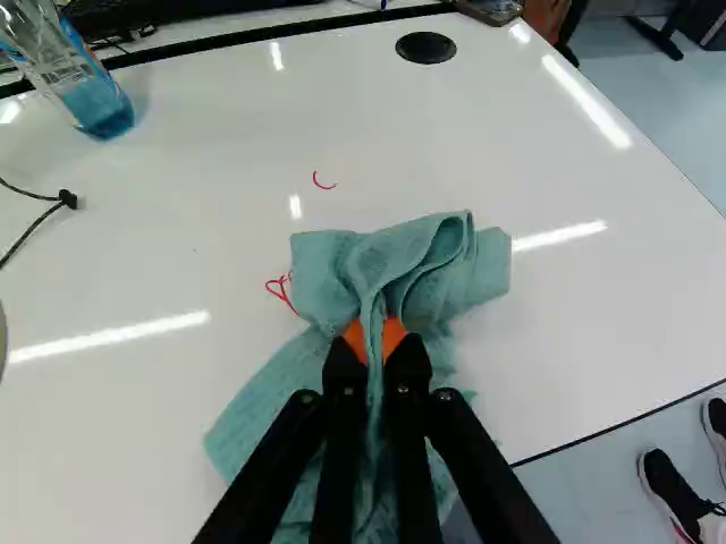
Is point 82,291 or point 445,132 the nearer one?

Point 82,291

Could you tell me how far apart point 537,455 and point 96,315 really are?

Approx. 35.9 centimeters

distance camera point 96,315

Approx. 22.4 centimeters

